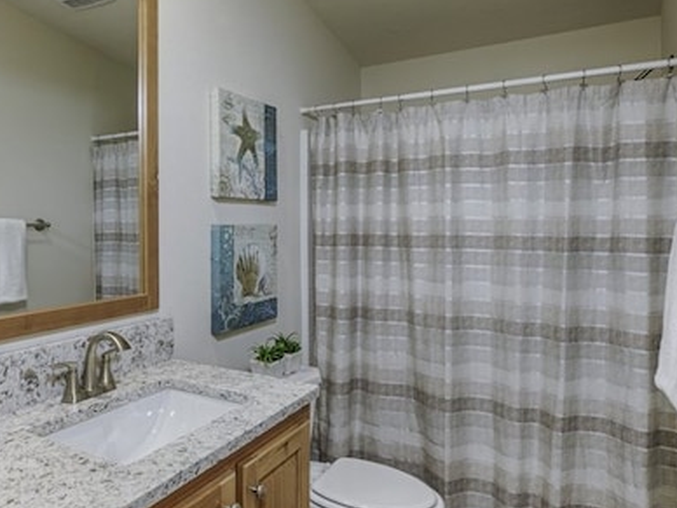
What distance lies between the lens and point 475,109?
6.86 ft

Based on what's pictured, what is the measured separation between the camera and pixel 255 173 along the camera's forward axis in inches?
77.9

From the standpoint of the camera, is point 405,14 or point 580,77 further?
point 405,14

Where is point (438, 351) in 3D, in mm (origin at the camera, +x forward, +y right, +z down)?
(2184, 410, 413)

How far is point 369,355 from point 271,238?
0.72m

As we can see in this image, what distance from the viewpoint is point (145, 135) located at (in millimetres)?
1430

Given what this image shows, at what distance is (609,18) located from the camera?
2725mm

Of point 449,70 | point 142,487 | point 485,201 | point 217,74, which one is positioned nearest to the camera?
point 142,487

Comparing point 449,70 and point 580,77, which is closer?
point 580,77

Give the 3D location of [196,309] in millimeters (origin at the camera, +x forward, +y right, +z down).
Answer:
(1695, -518, 199)

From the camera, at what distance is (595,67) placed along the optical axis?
9.34ft

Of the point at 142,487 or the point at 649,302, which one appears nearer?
the point at 142,487

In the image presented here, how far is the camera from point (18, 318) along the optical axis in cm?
108

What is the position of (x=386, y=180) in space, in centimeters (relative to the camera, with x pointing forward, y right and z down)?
(227, 21, -34)

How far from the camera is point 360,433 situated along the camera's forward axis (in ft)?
7.73

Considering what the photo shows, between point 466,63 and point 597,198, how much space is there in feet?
4.81

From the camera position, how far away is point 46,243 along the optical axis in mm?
1197

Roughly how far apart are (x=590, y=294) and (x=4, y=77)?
2064mm

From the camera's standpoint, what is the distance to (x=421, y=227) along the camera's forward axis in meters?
2.20

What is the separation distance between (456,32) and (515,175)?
1190 mm

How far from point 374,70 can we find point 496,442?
2329mm

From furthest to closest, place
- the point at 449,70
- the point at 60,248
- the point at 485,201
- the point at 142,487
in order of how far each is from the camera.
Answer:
the point at 449,70 → the point at 485,201 → the point at 60,248 → the point at 142,487

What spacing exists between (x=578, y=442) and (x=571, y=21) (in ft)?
6.96
